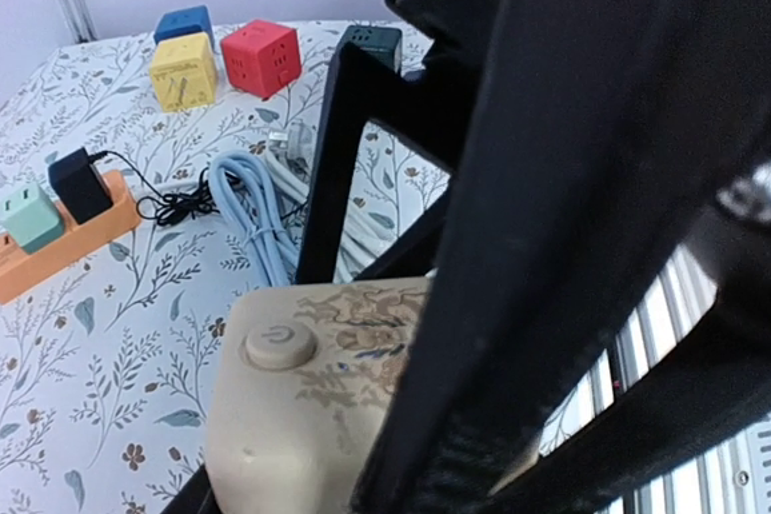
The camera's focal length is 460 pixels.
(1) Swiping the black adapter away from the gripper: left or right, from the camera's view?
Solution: left
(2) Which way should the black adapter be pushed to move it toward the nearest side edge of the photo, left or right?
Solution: left
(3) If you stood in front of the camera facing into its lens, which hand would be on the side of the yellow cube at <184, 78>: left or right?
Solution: right
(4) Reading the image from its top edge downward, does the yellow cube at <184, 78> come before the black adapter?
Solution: yes
